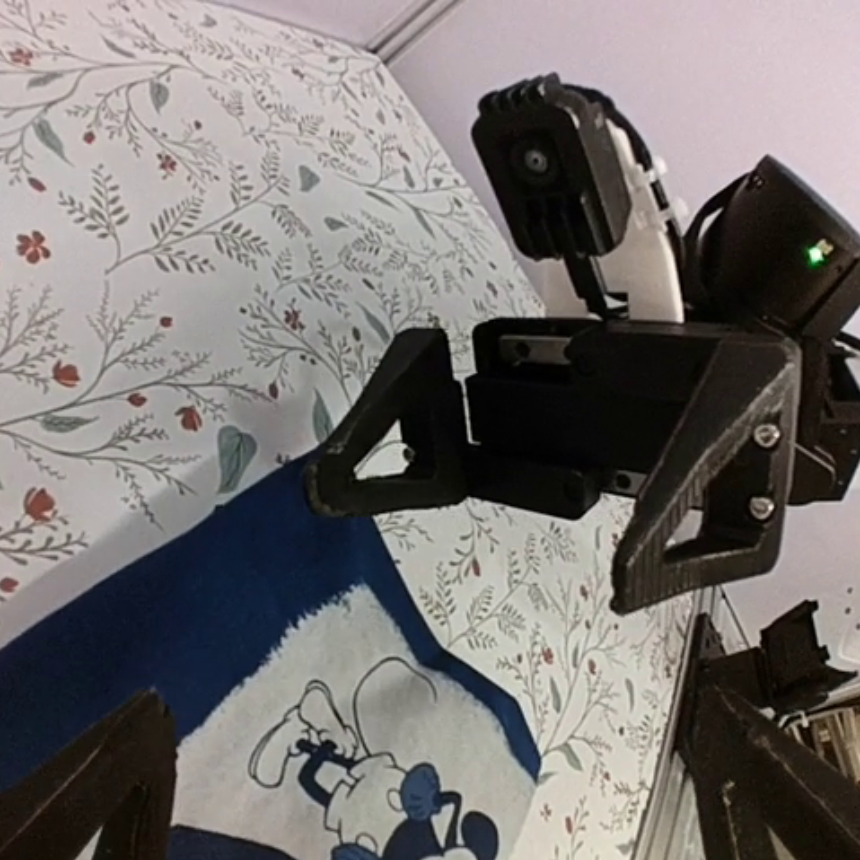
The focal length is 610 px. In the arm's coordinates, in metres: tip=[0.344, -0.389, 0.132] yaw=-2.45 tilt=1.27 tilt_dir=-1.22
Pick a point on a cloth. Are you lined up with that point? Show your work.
Cloth: at (340, 740)
Going straight down, the gripper lands at: (135, 753)
Error right in the image ~ 0.073 m
Error up in the image ~ 0.019 m
Image right, in the arm's axes = (cos(yaw), sin(yaw)) = (cos(-2.45), sin(-2.45)) = (-0.770, -0.638)
Image up, in the arm's axes = (-sin(yaw), cos(yaw)) = (0.638, -0.770)
Move = error right * image right + error up * image up = 0.073 * (-0.770, -0.638) + 0.019 * (0.638, -0.770) = (-0.044, -0.061) m
Goal = tip + move = (0.344, -0.389) + (-0.044, -0.061) = (0.300, -0.450) m
Distance to move = sqrt((-0.044)**2 + (-0.061)**2) = 0.075 m
Lined up (within 0.02 m)? 0.075 >= 0.02, so no
